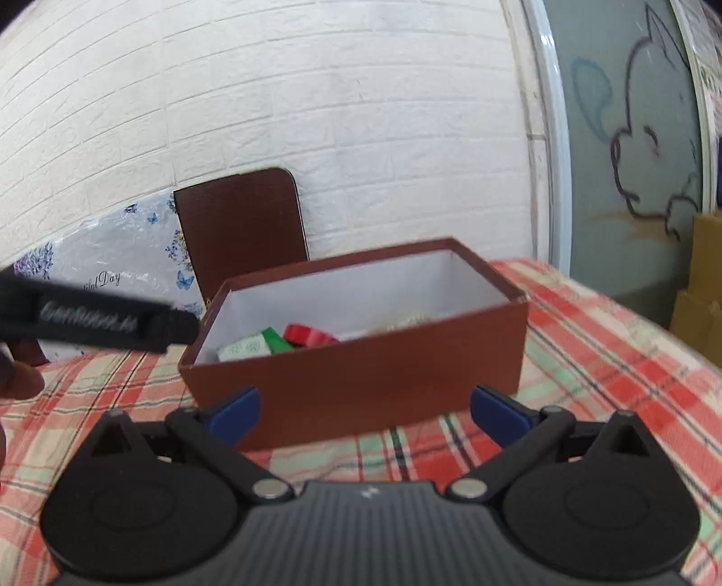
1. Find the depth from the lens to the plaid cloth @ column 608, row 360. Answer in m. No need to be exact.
0.27m
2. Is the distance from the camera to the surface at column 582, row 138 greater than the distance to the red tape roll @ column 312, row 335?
yep
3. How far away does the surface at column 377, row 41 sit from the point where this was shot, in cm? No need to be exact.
44cm
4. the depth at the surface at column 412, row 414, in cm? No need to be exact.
26cm
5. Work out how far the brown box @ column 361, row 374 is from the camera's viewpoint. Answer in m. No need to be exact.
0.23m
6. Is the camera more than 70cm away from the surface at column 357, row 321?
nope
